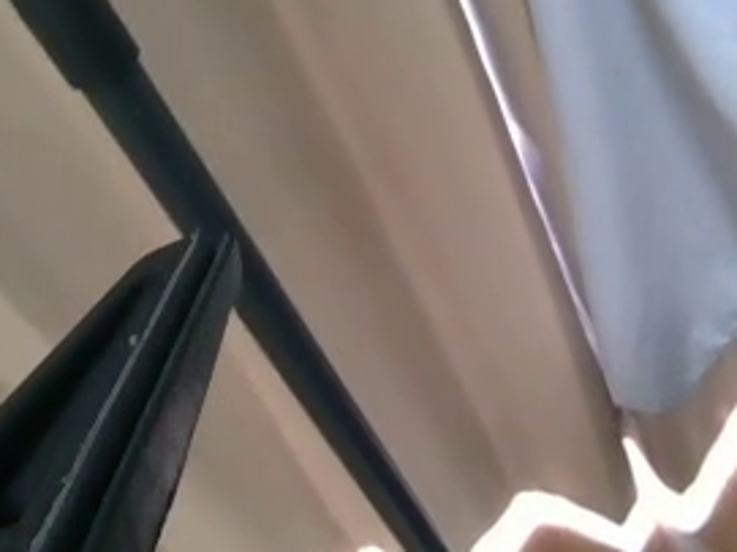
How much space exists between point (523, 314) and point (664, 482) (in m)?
0.272

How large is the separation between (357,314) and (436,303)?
6.2 centimetres

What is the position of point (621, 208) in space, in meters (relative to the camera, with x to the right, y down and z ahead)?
(0.125, -0.034, 0.426)

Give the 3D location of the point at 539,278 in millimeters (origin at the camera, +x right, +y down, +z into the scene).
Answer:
(132, 2, 670)

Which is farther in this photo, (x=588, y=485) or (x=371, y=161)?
(x=588, y=485)

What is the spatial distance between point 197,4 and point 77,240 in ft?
0.577

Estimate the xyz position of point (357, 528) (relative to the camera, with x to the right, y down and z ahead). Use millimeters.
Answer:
(-10, 240, 841)

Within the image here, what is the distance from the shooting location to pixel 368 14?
1.766 ft

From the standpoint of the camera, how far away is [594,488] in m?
0.837

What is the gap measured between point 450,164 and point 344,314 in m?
0.153

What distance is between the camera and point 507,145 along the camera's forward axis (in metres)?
0.595

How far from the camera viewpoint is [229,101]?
0.572m

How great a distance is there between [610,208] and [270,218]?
273 millimetres

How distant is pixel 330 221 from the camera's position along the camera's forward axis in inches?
25.02

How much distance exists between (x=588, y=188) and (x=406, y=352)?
32.6cm

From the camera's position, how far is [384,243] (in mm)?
652

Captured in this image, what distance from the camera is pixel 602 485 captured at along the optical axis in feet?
2.738

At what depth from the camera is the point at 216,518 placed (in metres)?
0.810

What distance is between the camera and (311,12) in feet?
1.761
